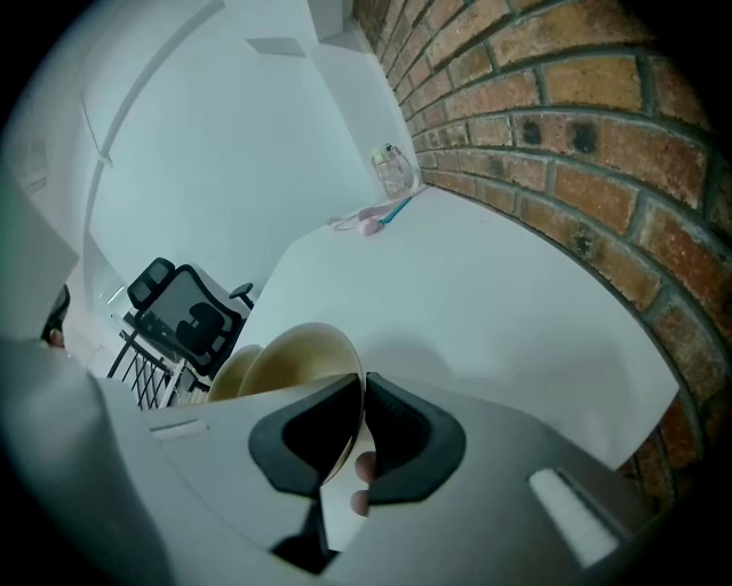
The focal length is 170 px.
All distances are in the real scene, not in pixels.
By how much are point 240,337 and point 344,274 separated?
0.274m

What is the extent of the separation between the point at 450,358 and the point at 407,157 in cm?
69.0

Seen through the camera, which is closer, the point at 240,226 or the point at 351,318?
the point at 351,318

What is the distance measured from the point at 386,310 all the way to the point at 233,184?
95.8 cm

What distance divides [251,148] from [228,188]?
0.765 ft

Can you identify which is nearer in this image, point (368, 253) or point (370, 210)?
point (368, 253)

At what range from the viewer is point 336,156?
0.619 m

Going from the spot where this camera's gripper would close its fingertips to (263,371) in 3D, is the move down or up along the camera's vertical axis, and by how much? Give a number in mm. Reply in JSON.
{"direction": "down", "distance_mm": 26}

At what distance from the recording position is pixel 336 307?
266 millimetres

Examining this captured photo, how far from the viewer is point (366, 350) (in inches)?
7.48

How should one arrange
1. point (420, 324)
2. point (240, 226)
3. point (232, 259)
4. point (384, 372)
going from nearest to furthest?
point (384, 372) < point (420, 324) < point (240, 226) < point (232, 259)

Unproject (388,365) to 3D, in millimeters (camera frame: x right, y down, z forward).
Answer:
(24, 77, 166)

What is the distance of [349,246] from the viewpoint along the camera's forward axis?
415mm

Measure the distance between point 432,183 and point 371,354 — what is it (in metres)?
0.591

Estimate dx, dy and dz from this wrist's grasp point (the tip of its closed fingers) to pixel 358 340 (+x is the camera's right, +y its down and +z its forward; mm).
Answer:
(-1, 9, 98)

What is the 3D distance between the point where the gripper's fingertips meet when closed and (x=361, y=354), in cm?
8.4

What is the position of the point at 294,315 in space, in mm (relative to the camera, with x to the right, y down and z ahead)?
(-127, 46, 298)

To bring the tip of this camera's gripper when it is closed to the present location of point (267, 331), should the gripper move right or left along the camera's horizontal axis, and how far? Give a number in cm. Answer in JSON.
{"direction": "left", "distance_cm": 17.9}

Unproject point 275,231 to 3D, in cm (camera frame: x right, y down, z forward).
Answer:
(-47.1, -30.6, 82.3)

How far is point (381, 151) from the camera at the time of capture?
45.4 cm

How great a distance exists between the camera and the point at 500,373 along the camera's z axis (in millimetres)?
115

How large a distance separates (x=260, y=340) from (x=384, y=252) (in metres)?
0.291

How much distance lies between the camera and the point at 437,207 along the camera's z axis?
15.16 inches

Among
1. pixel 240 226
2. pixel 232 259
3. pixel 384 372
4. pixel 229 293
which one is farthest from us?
pixel 229 293

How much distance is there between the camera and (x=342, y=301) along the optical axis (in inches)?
10.64

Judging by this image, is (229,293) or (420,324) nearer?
(420,324)

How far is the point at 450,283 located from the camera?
0.209 metres
